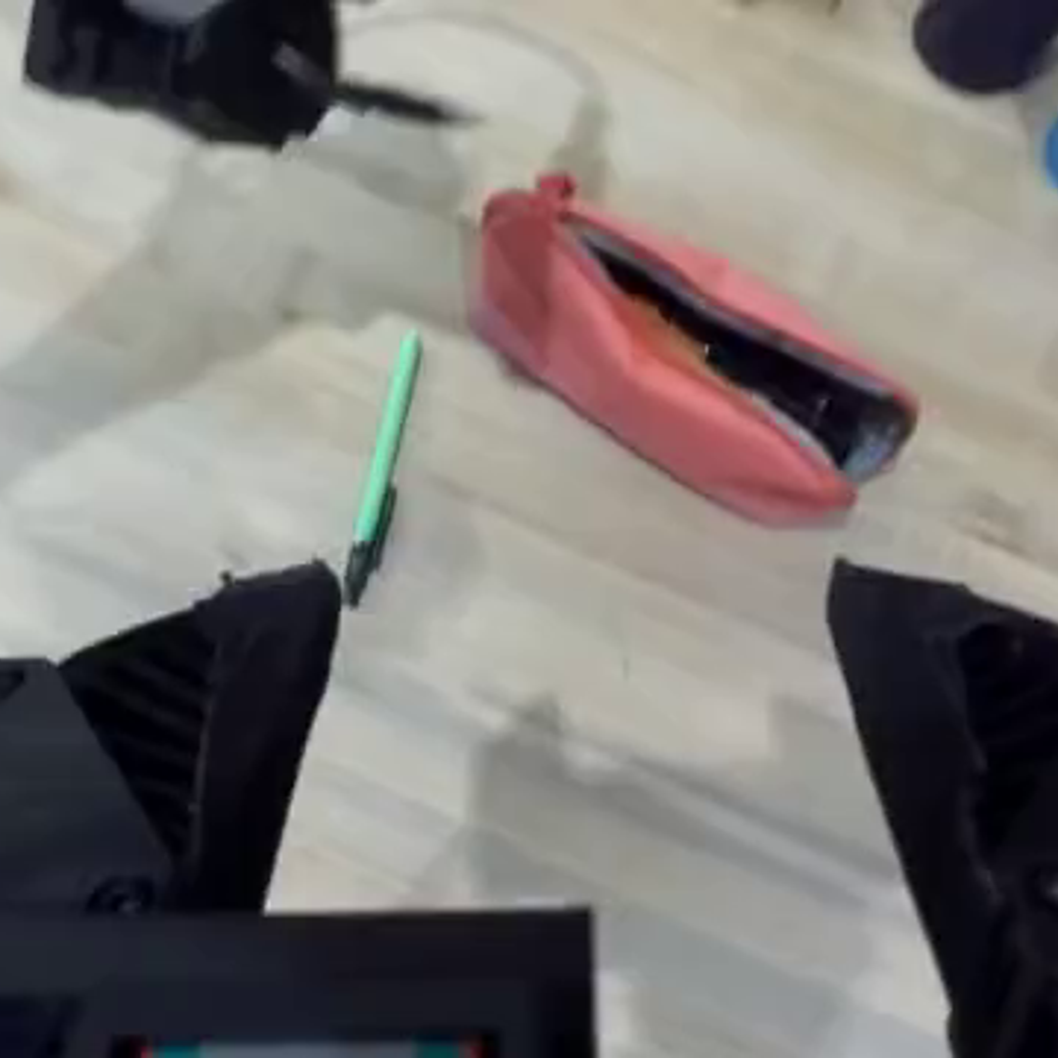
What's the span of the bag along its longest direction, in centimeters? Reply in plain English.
22.2 centimetres, roughly.

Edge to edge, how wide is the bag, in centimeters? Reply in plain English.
Something like 9.4 centimetres.

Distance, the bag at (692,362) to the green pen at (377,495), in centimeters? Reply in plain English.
~17.2 centimetres

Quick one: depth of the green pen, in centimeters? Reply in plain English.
The green pen sits about 54.1 centimetres away.

